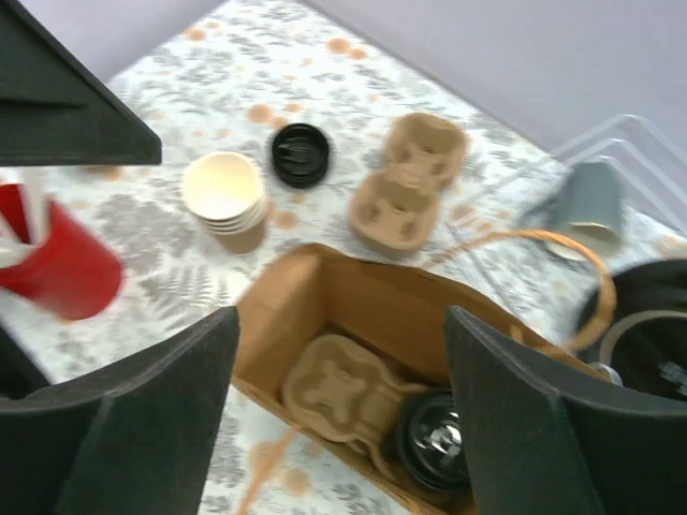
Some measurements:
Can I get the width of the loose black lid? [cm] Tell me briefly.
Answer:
Around 8.3 centimetres, I'd say.
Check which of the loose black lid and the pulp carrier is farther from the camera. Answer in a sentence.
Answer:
The farther one is the loose black lid.
